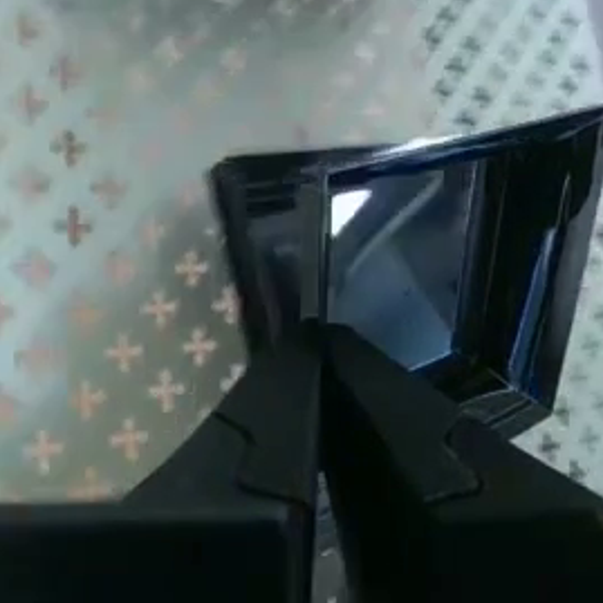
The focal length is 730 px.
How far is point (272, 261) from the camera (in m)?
0.137
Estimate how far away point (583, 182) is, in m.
0.130
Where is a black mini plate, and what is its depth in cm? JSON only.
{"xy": [413, 243], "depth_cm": 12.8}
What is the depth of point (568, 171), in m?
0.130
